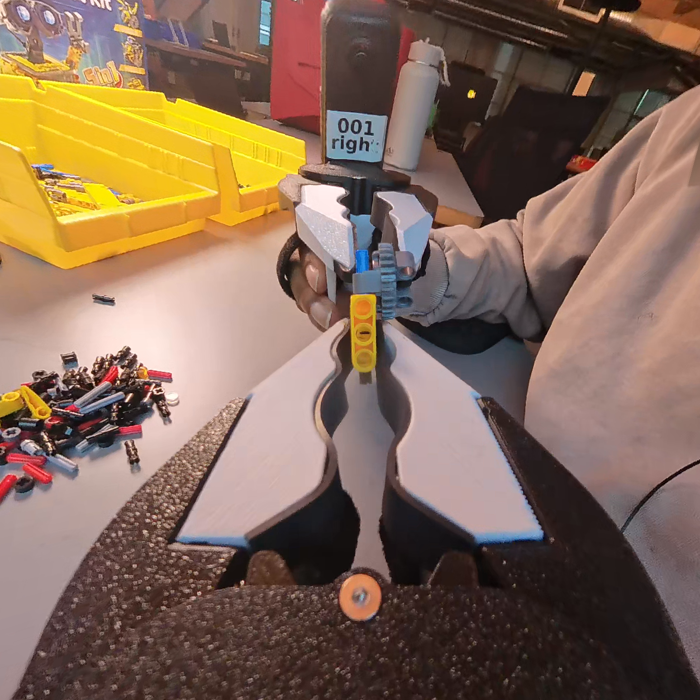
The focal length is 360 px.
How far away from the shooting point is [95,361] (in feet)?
0.899

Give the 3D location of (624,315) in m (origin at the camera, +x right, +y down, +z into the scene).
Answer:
(0.185, -0.023, 0.234)

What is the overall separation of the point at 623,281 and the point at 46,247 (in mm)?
470

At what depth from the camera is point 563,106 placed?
3.448 ft

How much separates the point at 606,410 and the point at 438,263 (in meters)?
0.185

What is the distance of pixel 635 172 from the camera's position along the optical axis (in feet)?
0.989

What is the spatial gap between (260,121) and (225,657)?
1240 mm

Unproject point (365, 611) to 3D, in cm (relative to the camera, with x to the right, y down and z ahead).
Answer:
(0.2, 3.7, 5.0)

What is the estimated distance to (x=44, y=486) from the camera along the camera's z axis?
19.5 cm

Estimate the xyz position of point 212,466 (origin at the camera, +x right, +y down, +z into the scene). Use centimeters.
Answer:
(-2.9, 2.5, 7.8)

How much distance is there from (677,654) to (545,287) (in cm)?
35.6

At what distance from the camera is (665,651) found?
46 millimetres

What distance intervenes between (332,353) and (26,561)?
0.573 feet

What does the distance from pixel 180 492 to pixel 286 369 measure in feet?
0.151

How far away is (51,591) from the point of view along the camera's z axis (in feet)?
0.525

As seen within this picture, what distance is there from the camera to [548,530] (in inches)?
2.43

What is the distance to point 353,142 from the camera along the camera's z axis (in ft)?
0.835

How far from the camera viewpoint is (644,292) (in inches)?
8.97
